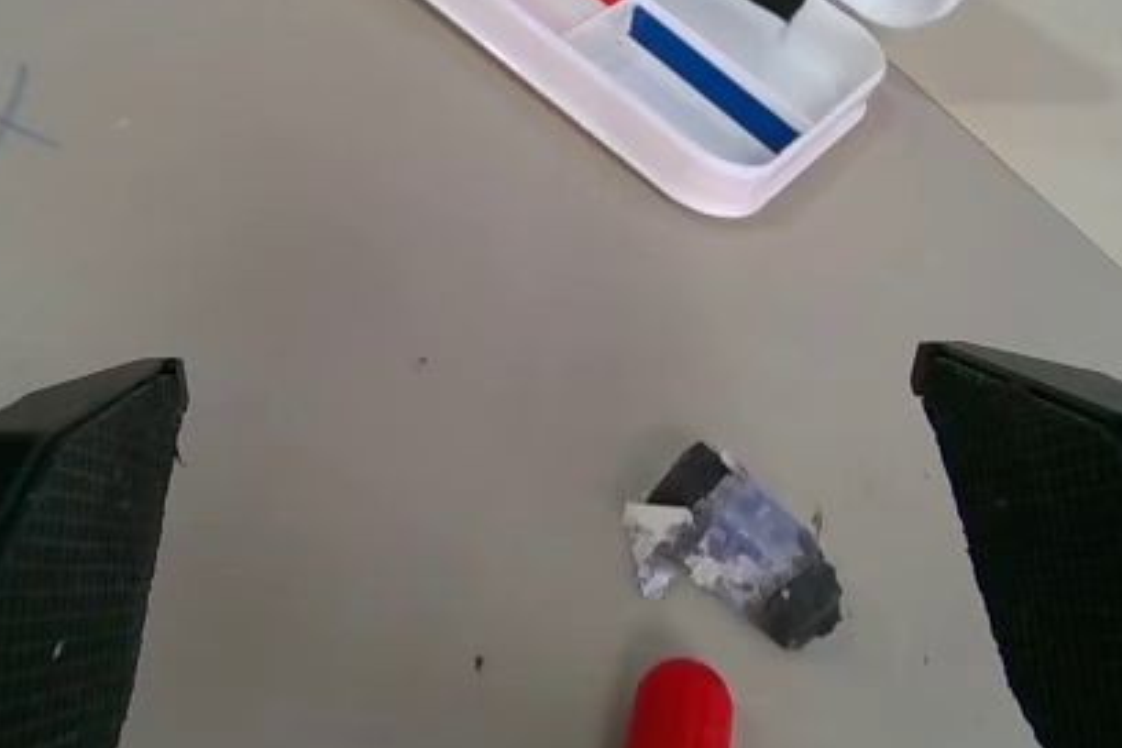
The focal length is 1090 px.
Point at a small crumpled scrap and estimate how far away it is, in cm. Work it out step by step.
Pixel: (741, 551)
Endpoints: (649, 492), (817, 638)
Span in pixels = √((817 - 649)² + (638 - 492)²) = 223 px
Physical span ≈ 4.1 cm
Distance = focal length · physical span / span in pixels = 1090 · 4.1 / 223 = 20.0 cm
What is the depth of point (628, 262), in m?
0.259
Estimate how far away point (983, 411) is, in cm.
9.2
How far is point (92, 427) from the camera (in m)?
0.080
